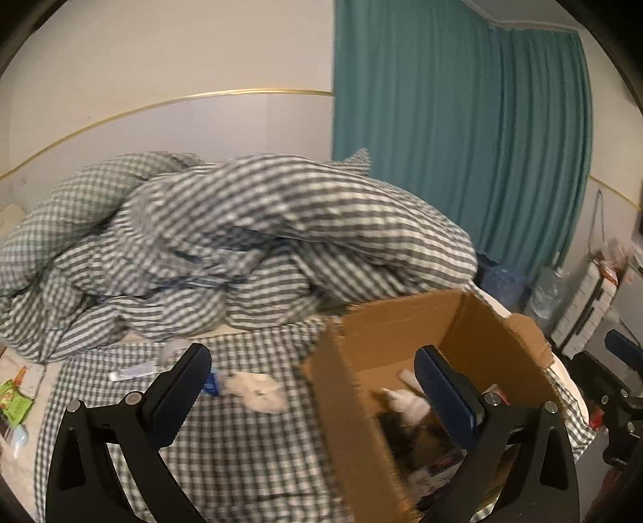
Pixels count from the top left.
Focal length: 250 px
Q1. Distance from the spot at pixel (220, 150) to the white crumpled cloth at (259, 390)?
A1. 121.1 centimetres

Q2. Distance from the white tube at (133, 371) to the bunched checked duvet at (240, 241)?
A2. 36.6 centimetres

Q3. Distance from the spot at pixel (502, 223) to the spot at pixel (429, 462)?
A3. 246.1 centimetres

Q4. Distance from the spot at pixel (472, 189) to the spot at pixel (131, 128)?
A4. 254.2 centimetres

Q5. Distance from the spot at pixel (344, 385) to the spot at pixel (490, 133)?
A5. 239.2 centimetres

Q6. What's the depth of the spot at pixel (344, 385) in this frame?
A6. 26.6 centimetres

